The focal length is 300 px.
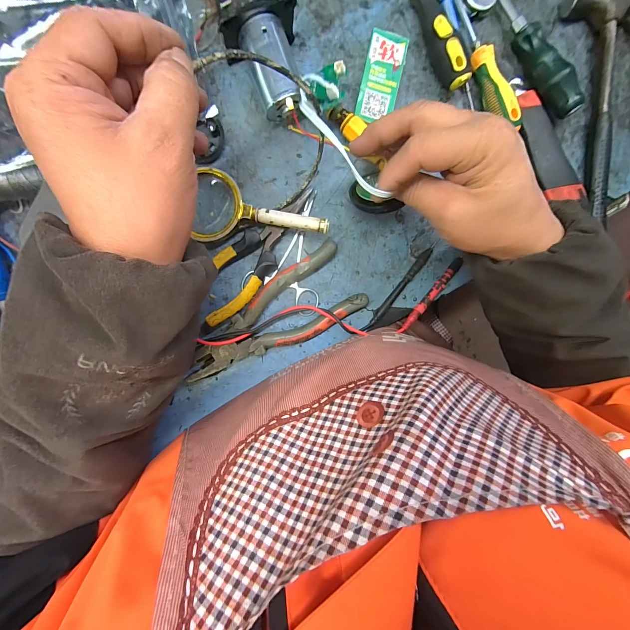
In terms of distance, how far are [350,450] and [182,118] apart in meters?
0.195

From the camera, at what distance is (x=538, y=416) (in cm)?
18.8

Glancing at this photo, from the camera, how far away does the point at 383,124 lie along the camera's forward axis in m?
0.224

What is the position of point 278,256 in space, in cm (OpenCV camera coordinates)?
(-3.7, -6.0, 31.2)

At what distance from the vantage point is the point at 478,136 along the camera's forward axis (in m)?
0.187

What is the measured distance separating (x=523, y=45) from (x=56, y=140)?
41.5cm

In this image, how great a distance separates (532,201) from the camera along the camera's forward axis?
202 millimetres

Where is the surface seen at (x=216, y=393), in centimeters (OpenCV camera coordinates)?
(-10.2, 8.1, 31.3)

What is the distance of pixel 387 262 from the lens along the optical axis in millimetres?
323

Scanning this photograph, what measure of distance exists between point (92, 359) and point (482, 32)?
462 mm

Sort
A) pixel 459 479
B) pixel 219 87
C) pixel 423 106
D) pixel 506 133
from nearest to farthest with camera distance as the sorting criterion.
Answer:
1. pixel 459 479
2. pixel 506 133
3. pixel 423 106
4. pixel 219 87

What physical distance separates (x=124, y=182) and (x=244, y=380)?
216 mm

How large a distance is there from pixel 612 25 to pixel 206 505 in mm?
569

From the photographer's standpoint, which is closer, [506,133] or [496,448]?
[496,448]

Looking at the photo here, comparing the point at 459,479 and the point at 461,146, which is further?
the point at 461,146

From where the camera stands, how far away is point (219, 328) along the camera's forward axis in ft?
1.005

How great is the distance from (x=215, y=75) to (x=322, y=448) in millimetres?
349

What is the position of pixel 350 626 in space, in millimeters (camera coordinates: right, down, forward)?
(13, 111, 107)

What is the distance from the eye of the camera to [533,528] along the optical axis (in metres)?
0.129

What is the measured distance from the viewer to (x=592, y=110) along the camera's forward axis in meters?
0.333

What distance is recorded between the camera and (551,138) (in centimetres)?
31.5

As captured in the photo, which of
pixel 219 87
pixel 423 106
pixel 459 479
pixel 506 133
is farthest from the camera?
pixel 219 87

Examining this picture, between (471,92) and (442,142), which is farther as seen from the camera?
(471,92)
